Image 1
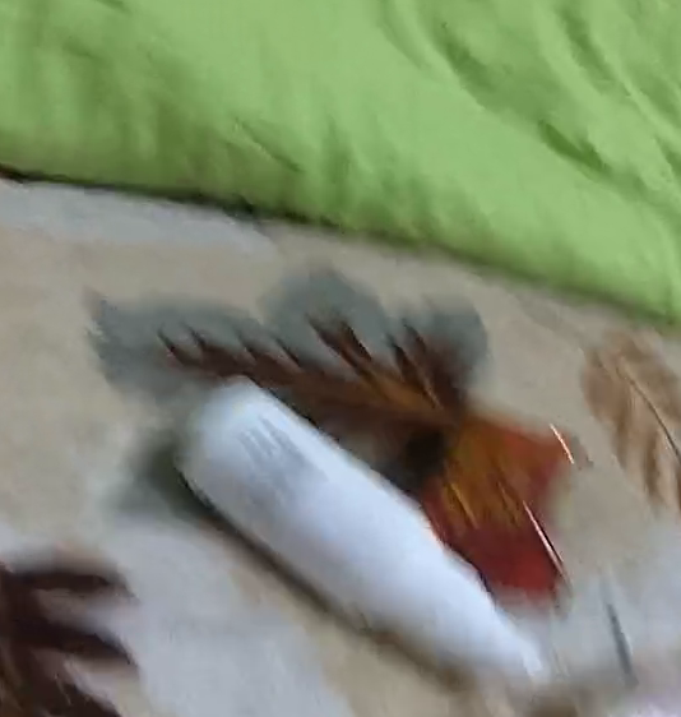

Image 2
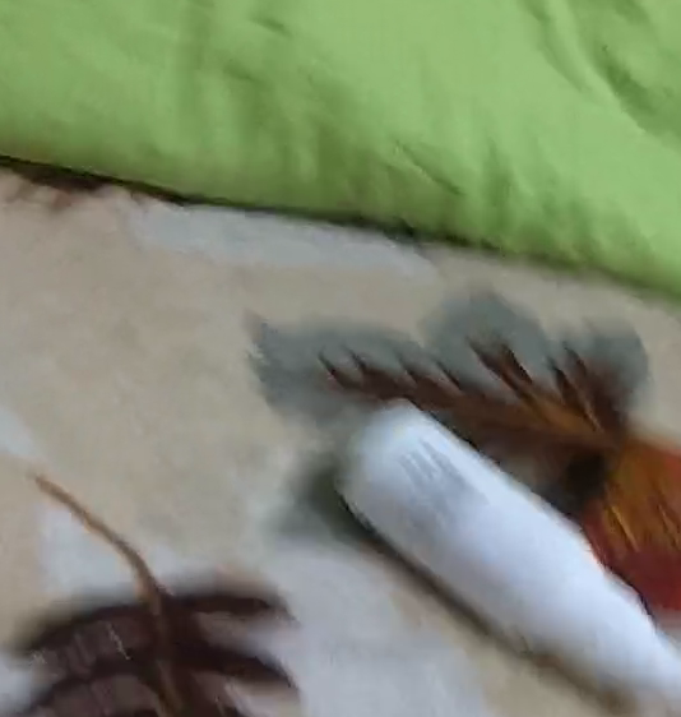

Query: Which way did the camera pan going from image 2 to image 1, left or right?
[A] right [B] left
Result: [A] right
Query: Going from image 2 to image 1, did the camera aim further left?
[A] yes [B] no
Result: [B] no
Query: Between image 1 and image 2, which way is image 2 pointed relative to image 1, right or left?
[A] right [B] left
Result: [B] left
